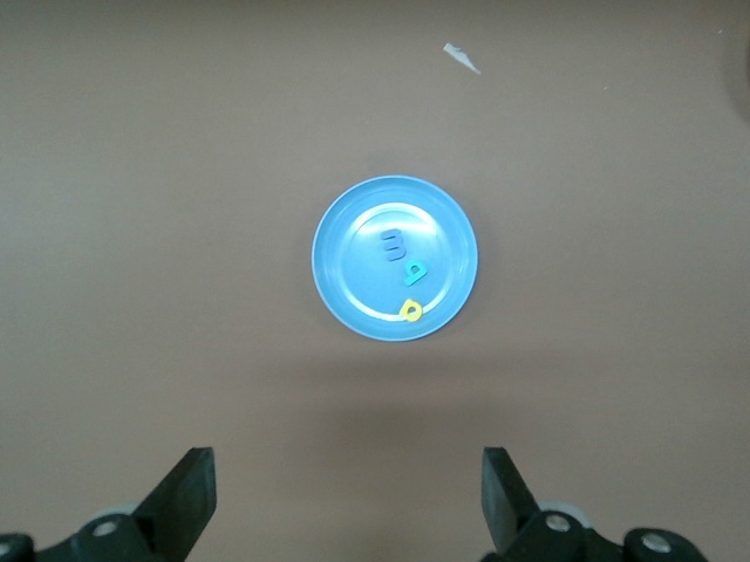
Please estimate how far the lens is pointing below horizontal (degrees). 84 deg
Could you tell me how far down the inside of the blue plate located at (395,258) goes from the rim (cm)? 1.6 cm
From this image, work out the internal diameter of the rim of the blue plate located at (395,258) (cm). 18.6 cm
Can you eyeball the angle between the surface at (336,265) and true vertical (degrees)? 68 deg
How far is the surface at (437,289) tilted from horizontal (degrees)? 4 deg
